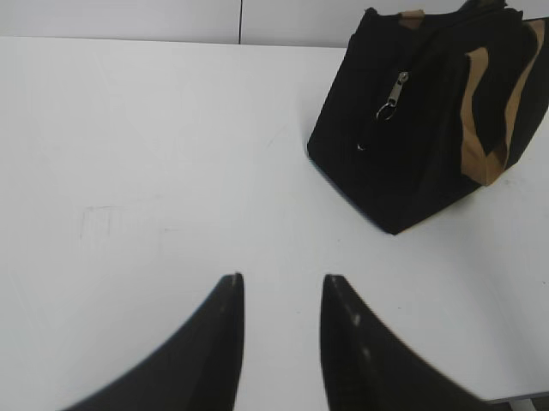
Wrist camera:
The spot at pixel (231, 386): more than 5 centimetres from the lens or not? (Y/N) Y
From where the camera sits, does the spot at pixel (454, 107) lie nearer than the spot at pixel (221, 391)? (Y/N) N
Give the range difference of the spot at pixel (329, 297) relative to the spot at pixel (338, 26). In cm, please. -57.9 centimetres
